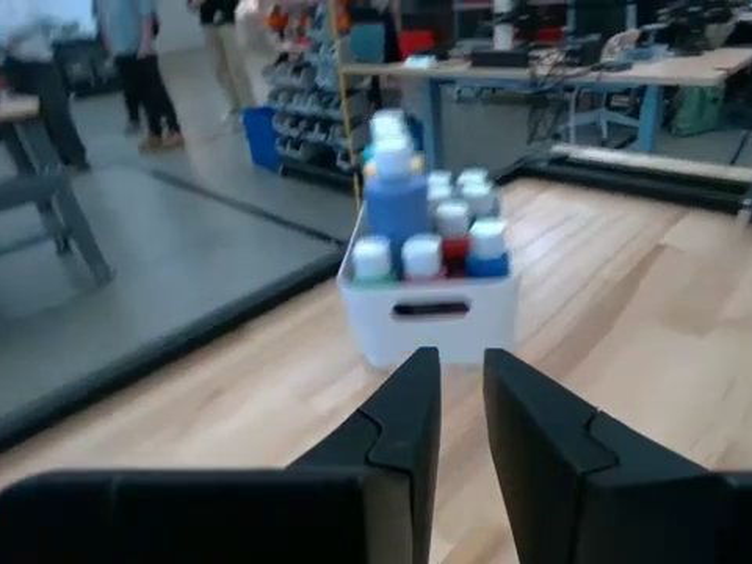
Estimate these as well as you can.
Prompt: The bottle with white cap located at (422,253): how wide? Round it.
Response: 3cm

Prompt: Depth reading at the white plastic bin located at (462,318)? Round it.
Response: 38cm

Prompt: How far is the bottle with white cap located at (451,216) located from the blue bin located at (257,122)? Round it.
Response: 370cm

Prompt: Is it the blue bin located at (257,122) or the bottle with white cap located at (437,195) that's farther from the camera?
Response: the blue bin

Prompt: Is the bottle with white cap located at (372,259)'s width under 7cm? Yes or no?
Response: yes

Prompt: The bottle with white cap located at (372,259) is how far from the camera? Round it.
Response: 37cm

